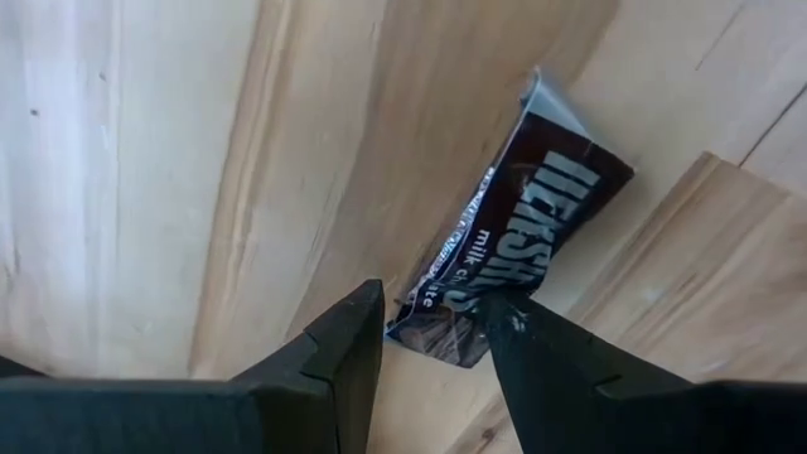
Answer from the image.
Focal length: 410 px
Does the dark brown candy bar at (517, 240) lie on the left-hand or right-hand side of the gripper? Right
